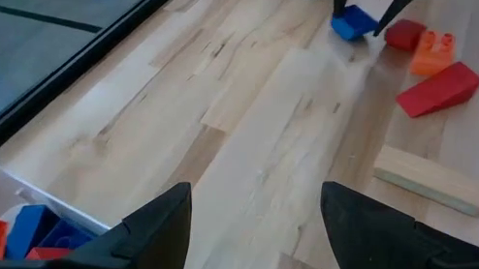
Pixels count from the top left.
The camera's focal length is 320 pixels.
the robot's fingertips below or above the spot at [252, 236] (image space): above
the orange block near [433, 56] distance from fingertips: 29.7 cm
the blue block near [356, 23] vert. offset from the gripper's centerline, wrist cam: 6.2 cm up
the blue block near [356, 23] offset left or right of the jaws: 13.3 cm to the right
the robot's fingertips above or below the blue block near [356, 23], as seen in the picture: below
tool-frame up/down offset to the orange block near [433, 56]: 3.1 cm up
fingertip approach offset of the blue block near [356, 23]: 27.7 cm
